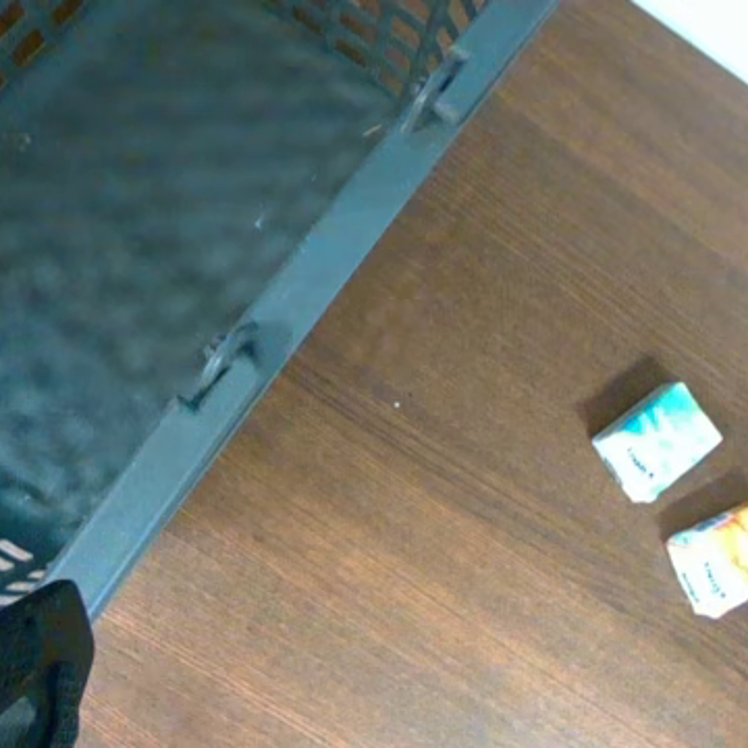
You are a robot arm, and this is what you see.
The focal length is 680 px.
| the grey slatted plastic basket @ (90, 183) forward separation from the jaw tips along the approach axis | 36.3 centimeters |
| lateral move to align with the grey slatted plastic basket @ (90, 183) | left by 21.5 centimeters |
